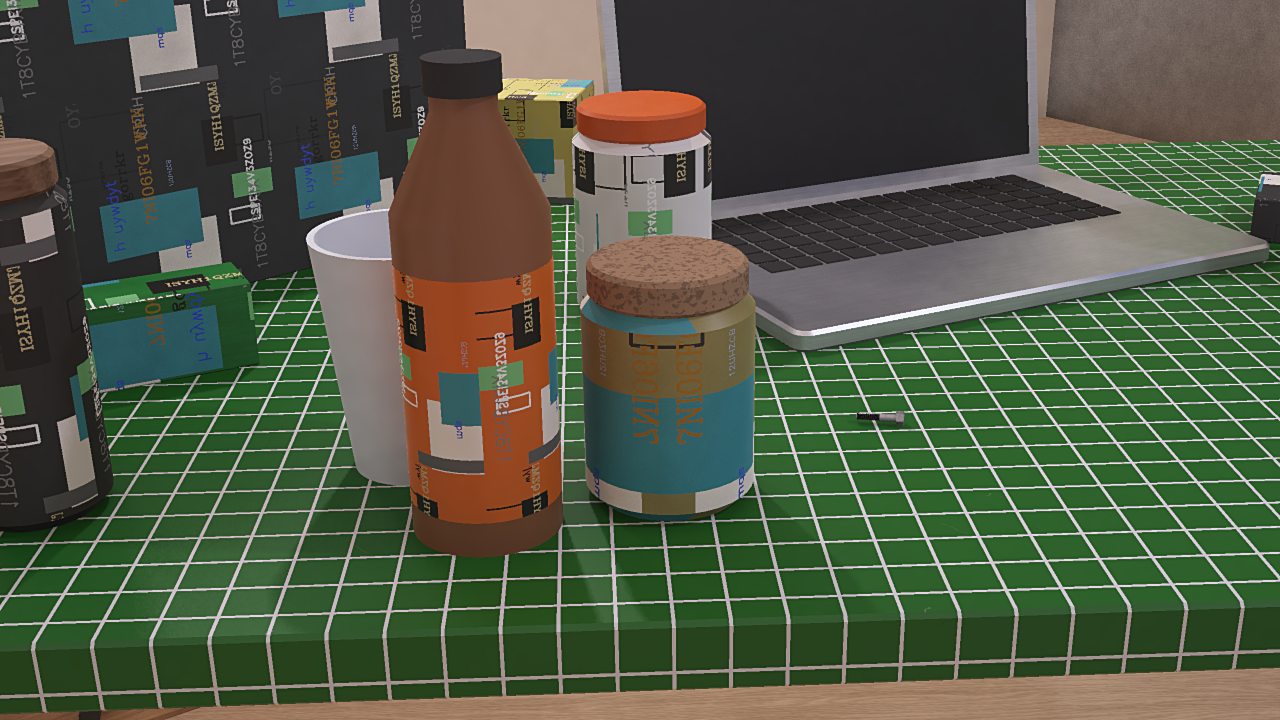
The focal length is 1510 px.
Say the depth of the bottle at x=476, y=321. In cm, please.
56.4
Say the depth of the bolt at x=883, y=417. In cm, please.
71.1
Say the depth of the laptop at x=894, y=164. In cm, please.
106.1
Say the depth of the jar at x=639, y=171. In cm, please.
80.2
